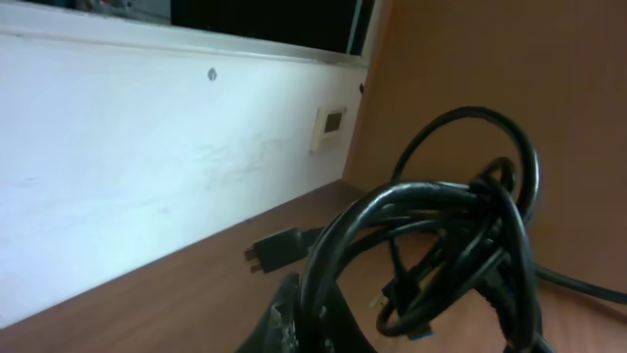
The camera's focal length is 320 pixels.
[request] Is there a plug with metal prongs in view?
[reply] Yes, there is.
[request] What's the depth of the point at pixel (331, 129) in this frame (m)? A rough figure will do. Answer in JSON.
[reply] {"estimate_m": 0.90}
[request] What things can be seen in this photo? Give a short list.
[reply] bundled black cable, plug, gripper, brown surface, white panel, small wall fitting
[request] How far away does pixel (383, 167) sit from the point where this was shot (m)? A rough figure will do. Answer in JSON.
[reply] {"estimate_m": 1.01}
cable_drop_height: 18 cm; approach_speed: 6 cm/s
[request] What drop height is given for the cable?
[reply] 18 cm
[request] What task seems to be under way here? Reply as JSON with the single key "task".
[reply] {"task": "handling a bundled black power cable with a gripper"}
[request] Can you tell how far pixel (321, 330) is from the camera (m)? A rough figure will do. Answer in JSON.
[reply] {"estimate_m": 0.07}
